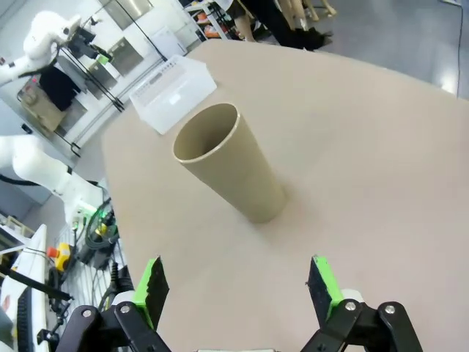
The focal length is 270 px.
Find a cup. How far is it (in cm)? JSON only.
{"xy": [226, 160], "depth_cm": 25.9}
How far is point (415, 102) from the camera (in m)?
0.341
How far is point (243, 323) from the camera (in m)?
0.297
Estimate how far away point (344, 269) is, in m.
0.276
